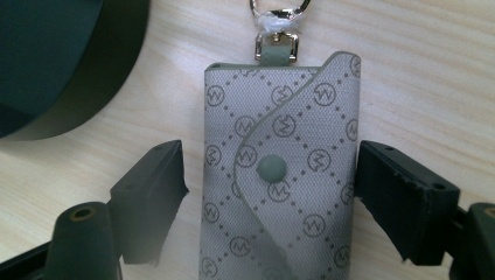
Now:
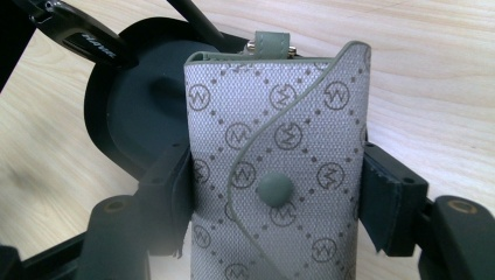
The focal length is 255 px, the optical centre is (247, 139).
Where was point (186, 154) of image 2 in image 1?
on the gripper
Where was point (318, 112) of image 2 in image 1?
moved
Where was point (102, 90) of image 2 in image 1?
out of view
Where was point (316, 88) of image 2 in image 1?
moved
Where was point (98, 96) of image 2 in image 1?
out of view
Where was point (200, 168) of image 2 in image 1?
moved
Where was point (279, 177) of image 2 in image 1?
moved
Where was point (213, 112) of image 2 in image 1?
moved
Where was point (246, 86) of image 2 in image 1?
moved
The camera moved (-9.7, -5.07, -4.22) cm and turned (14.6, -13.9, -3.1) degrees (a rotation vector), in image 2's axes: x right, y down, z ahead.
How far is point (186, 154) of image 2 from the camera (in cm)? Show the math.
Same point in image 1: it moves with the camera, so can't triangulate
Estimated depth: about 8.5 cm
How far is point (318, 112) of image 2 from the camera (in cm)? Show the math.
Same point in image 1: it moved, so can't triangulate
Estimated depth: about 7.3 cm
